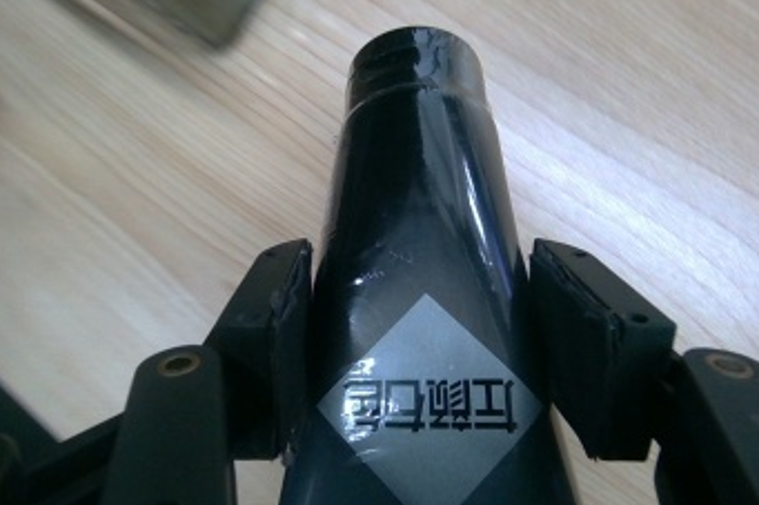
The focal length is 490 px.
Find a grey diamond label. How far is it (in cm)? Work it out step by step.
Location: (430, 410)
Endpoints: (370, 351), (490, 470)
Size in the image = sqrt((490 - 370)^2 + (470 - 351)^2) = 169 px
Physical size ≈ 2.6 cm
Depth = focal length * physical size / size in the image = 490 * 2.6 / 169 = 7.5 cm
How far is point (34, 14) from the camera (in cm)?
21.2
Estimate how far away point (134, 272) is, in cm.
20.1
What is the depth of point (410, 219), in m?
0.092
